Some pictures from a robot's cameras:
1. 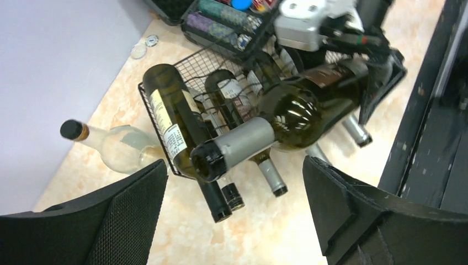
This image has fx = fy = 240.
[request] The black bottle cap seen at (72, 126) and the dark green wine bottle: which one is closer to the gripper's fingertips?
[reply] the black bottle cap
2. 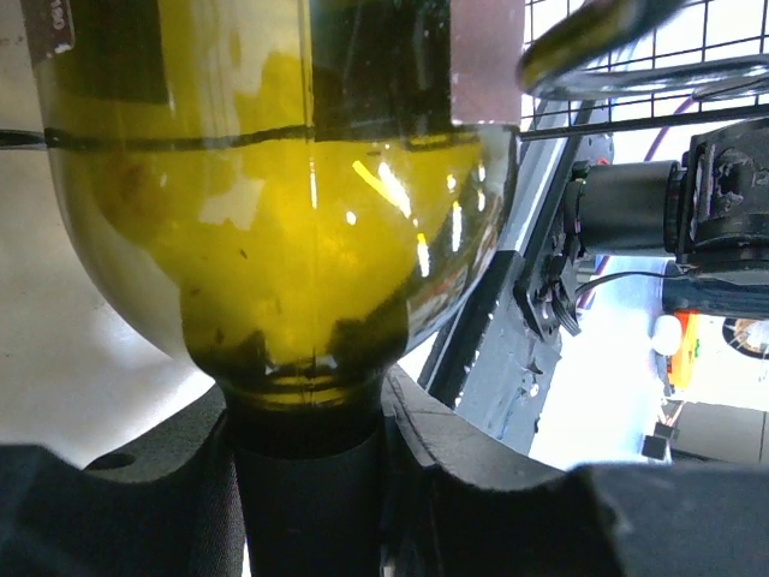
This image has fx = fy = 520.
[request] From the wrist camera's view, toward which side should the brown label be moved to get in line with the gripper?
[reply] left
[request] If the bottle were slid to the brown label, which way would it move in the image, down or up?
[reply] up
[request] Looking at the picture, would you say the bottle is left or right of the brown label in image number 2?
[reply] left
